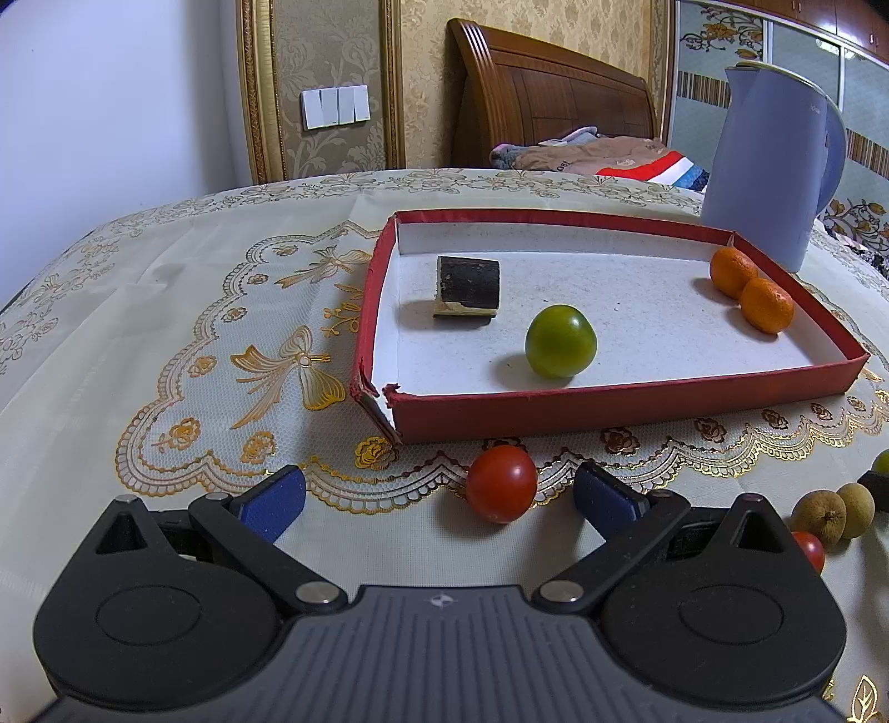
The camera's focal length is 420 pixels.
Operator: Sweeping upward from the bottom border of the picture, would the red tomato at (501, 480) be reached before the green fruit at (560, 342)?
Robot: yes
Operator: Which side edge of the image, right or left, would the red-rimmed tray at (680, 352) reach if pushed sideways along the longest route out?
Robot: left
